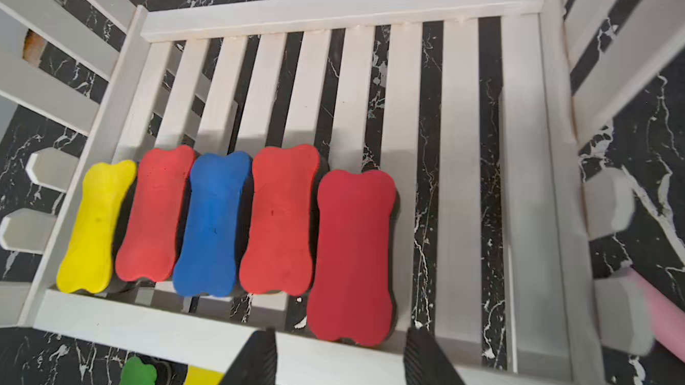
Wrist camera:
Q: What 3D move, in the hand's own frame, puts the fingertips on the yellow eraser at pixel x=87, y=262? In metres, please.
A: left by 0.146; down by 0.049; forward by 0.082
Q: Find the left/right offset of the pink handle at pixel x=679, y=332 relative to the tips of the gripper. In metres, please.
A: right by 0.210
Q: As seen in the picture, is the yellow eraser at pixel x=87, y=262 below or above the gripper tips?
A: above
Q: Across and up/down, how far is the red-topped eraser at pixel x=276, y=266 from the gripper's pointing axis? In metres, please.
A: left by 0.037; down by 0.033
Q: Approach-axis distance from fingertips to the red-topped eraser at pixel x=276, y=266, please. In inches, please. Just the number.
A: 2.5
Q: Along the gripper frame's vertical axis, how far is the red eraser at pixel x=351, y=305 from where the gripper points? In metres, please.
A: down by 0.037
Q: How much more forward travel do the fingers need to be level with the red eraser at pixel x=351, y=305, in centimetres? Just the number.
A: 4.6
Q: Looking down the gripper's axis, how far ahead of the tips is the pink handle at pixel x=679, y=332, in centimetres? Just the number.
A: 8.8
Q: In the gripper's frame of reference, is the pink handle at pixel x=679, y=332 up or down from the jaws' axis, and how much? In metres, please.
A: down by 0.107
